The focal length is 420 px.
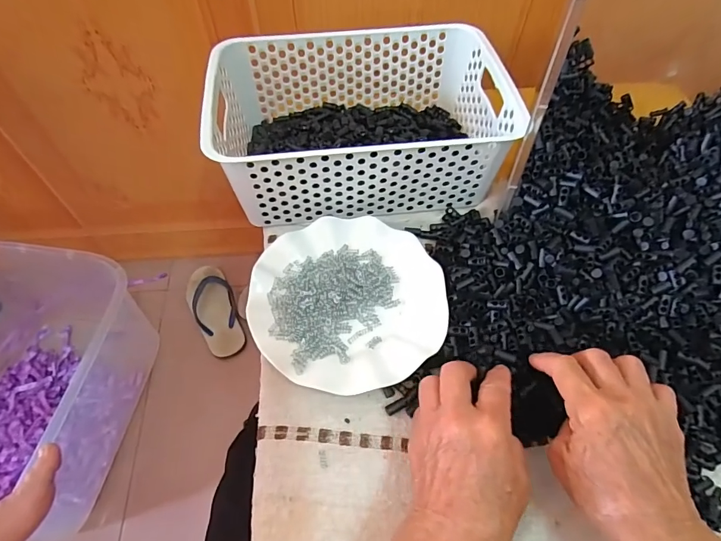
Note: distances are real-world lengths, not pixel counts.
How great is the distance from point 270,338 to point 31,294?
0.79 meters

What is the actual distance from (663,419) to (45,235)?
1045 millimetres

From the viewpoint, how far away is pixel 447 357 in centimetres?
36.6

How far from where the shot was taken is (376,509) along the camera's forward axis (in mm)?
323

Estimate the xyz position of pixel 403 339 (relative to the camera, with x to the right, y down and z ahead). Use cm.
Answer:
(4.0, 6.4, 38.5)

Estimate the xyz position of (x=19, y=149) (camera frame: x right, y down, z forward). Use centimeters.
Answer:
(-58.2, -20.6, 71.6)

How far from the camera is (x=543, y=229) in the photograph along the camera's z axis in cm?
39.7

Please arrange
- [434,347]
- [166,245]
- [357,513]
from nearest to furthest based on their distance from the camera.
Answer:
[357,513] < [434,347] < [166,245]

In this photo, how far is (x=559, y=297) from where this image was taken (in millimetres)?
394

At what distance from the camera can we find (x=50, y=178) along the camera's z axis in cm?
77.5

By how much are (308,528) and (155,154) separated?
2.264ft

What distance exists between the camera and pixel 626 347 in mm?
373

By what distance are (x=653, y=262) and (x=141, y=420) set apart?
0.87 meters

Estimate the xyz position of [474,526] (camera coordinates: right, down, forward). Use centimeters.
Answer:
(6.9, 15.4, 25.2)

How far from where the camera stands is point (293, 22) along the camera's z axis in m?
0.59

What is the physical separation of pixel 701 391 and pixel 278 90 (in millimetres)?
534

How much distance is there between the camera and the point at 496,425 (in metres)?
0.28

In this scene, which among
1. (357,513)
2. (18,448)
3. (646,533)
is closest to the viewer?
(646,533)

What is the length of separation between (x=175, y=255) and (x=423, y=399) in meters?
0.85

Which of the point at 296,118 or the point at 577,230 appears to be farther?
the point at 296,118

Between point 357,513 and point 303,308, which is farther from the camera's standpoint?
point 303,308

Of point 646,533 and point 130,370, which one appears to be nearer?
point 646,533

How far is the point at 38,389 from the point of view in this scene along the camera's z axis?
2.633 feet
